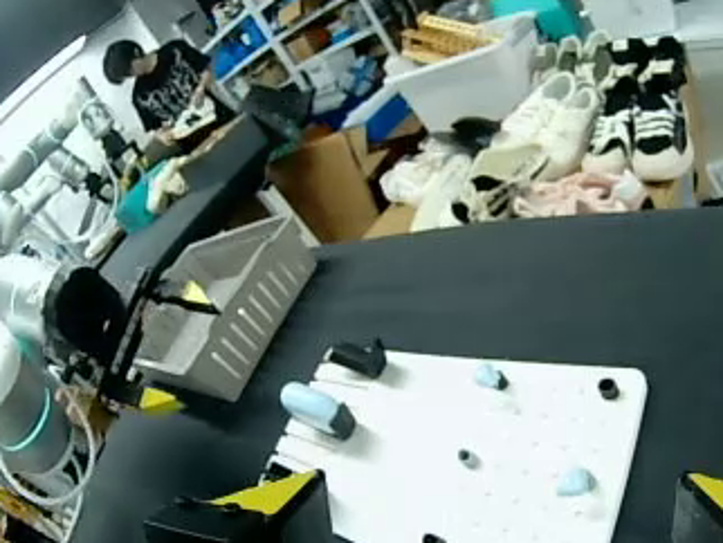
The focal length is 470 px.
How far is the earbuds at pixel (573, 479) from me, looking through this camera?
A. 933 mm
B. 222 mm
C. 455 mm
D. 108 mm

B

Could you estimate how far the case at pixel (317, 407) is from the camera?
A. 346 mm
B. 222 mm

A

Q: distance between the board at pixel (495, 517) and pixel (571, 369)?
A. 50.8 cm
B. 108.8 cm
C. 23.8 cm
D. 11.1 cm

D

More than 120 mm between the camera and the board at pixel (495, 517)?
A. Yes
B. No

A

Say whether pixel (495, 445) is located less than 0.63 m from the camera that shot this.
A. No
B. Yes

B

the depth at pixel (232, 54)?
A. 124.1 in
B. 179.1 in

B

